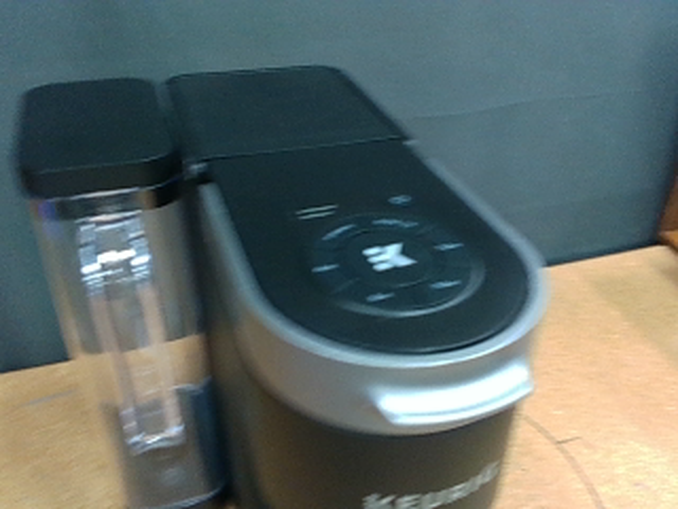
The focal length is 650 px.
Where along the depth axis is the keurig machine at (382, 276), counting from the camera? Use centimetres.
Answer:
24 cm.
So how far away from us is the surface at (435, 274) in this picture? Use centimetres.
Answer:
25 cm.
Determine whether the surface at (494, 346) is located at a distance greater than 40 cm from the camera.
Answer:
No.
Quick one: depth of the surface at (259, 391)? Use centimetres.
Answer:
25 cm.
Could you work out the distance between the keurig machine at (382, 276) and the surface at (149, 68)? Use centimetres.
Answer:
38 cm.
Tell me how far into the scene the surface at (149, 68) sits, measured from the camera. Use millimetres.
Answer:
539 mm.
